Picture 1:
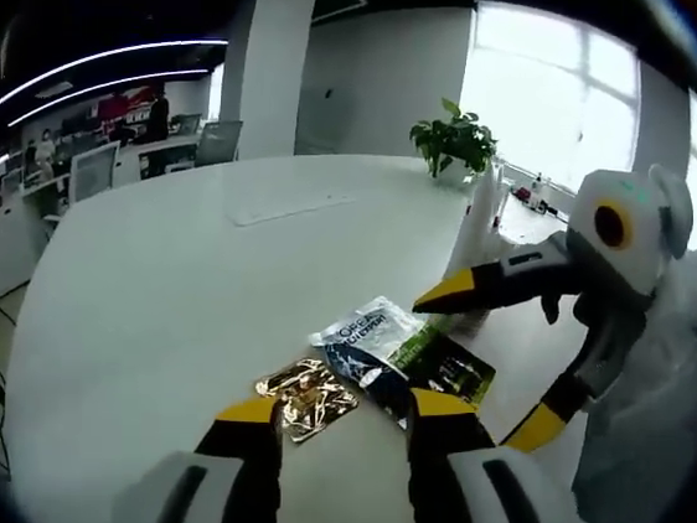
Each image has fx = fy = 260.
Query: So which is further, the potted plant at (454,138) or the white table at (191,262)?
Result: potted plant
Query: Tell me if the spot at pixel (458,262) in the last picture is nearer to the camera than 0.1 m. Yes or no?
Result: no
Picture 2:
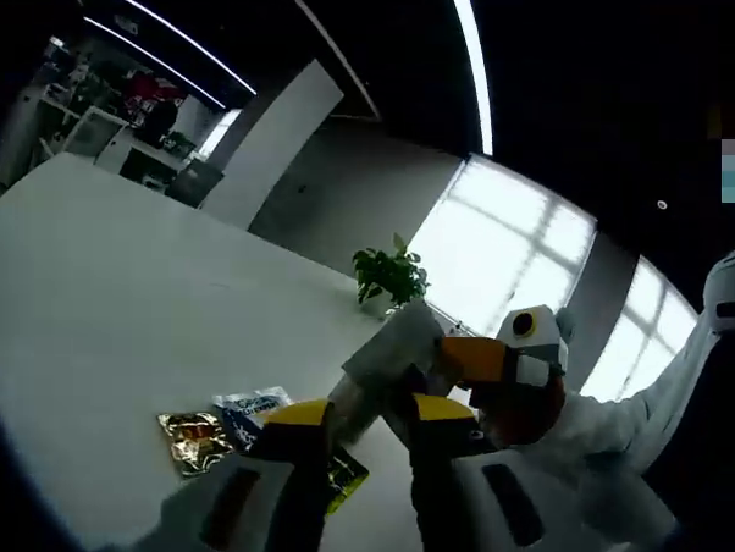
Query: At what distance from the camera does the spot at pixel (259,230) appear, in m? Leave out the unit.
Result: 3.439
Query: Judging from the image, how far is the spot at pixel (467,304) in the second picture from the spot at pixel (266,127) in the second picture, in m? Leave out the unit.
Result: 2.822
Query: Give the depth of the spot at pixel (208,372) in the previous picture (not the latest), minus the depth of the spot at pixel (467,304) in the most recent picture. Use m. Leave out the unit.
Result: -2.225
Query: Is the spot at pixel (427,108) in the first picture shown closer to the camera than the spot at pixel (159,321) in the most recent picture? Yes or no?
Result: no
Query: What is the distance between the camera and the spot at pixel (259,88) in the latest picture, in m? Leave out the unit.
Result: 2.458
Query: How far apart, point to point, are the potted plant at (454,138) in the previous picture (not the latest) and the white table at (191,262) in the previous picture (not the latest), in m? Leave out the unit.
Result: 0.945
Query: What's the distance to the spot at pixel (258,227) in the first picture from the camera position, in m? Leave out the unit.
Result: 0.426
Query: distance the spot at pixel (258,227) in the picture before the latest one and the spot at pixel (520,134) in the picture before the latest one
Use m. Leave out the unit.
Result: 2.421
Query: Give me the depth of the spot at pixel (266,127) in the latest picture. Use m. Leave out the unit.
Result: 2.323
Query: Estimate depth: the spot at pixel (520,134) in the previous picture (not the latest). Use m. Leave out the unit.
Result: 1.772
